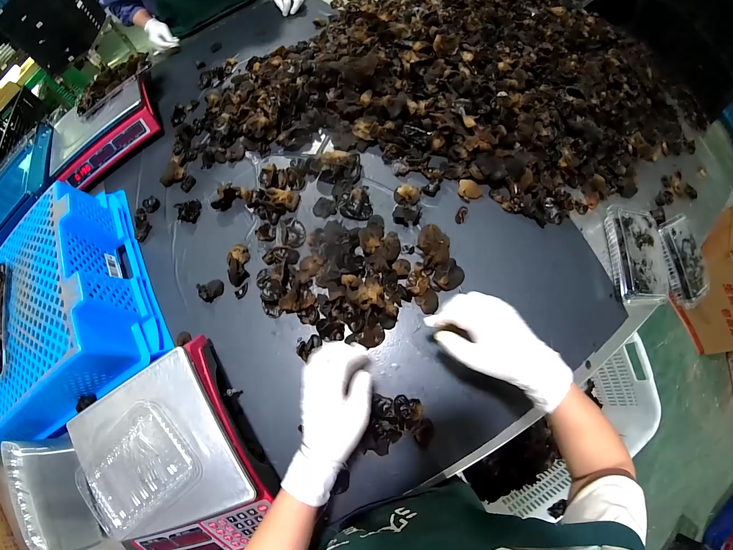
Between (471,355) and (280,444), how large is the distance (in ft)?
0.973

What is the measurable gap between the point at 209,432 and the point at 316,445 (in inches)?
5.52

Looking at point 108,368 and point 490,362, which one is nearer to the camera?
point 490,362

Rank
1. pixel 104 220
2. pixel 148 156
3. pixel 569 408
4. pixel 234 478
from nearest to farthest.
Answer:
pixel 569 408 < pixel 234 478 < pixel 104 220 < pixel 148 156

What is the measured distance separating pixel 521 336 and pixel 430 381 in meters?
0.172

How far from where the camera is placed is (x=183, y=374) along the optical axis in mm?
364

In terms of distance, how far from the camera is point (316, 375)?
35.7 centimetres

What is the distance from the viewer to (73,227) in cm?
40.3

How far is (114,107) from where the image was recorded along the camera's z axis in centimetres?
52.0

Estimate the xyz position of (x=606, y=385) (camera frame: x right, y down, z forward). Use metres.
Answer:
(0.756, 0.318, 0.812)

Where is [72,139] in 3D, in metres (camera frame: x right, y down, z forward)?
(-0.675, -0.341, 0.523)

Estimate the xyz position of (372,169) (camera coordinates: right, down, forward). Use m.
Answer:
(0.012, -0.174, 0.543)

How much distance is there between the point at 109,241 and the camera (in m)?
0.492

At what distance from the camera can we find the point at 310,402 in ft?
1.152

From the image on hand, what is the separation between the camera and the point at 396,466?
41.7cm

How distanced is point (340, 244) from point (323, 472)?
291mm

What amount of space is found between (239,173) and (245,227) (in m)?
0.116

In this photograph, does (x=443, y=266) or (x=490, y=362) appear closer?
(x=490, y=362)

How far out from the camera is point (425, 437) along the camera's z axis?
0.426m

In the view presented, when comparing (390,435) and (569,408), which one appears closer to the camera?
(569,408)

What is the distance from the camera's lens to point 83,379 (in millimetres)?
375

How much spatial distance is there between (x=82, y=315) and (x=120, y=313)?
79 millimetres

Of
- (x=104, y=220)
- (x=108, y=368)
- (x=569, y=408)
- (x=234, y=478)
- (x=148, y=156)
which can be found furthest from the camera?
(x=148, y=156)
